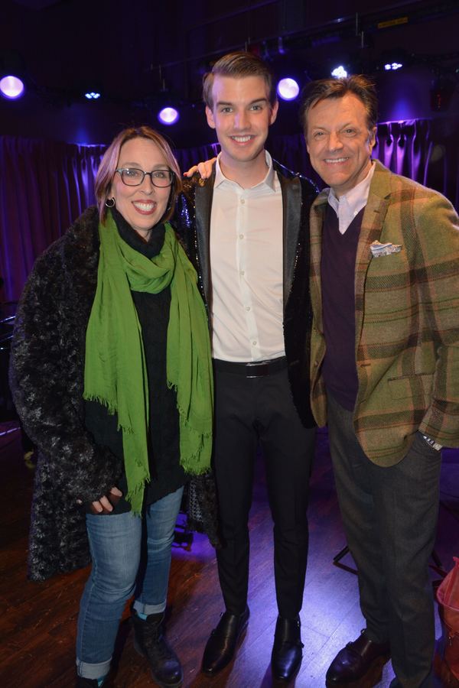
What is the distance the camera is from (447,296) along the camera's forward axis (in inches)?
62.1

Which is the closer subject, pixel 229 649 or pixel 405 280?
pixel 405 280

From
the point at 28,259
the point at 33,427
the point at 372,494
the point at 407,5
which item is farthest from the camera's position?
the point at 28,259

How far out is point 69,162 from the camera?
7.07 m

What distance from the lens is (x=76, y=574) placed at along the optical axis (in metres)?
2.73

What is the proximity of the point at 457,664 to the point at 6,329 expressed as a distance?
3396 millimetres

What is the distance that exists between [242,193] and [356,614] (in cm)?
180

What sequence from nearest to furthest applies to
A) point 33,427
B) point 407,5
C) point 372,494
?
point 33,427 < point 372,494 < point 407,5

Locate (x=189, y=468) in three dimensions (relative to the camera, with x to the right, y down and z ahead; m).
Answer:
(-0.13, 0.41, 1.83)

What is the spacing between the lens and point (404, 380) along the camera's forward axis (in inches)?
66.0

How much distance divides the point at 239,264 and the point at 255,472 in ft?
7.68

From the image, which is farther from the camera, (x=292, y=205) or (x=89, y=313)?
(x=292, y=205)

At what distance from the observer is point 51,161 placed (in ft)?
22.4

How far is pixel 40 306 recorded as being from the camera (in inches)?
59.7

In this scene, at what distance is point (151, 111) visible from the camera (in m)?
6.88

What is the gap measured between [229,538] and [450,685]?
0.92 m

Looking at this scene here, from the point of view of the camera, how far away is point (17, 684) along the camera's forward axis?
2.06 meters

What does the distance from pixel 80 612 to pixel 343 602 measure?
1.21m

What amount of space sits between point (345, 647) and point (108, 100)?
20.0 feet

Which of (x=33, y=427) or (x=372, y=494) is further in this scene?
(x=372, y=494)

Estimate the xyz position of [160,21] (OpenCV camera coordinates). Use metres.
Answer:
(-0.88, -4.09, 7.04)

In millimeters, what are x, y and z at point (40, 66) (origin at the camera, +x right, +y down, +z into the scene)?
(-2151, -3151, 6324)

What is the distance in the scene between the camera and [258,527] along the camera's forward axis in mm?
3086
